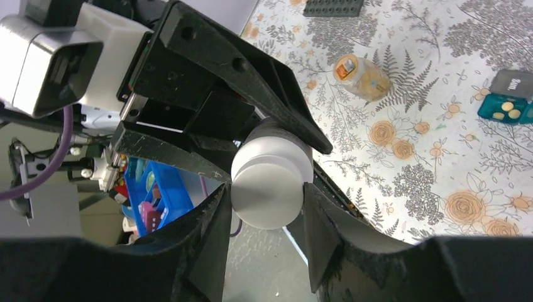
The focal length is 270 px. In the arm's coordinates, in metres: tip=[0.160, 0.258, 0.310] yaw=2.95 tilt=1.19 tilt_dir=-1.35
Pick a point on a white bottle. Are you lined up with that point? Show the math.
White bottle: pixel (273, 160)
Spot straight below the gripper: (267, 187)
Error right in the image: about 0.010 m
Error up in the image: about 0.013 m
Image right, in the arm's axes = (cos(yaw), sin(yaw)) = (cos(2.95), sin(2.95)) = (-0.982, 0.190)
Image up, in the arm's axes = (-sin(yaw), cos(yaw)) = (-0.190, -0.982)
Move = error right * image right + error up * image up = 0.010 * (-0.982, 0.190) + 0.013 * (-0.190, -0.982) = (-0.012, -0.011) m
Target = tip + move = (0.160, 0.258) + (-0.012, -0.011) = (0.148, 0.247) m
Distance to move = sqrt((-0.012)^2 + (-0.011)^2) = 0.016 m
Lined up (within 0.02 m)? 0.016 < 0.02, so yes
